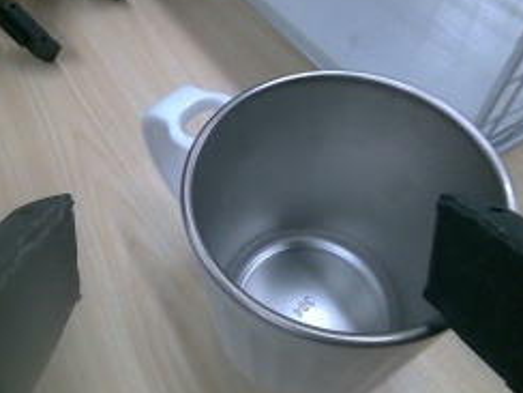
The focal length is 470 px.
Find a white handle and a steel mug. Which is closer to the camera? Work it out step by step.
White handle: pixel (187, 102), depth ~ 16.4 cm
Steel mug: pixel (311, 175), depth ~ 18.9 cm
Compare the depths: 16.4 < 18.9
Closer to the camera: white handle
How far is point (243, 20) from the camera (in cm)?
32.9
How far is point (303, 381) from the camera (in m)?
0.141
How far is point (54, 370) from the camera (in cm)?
20.3
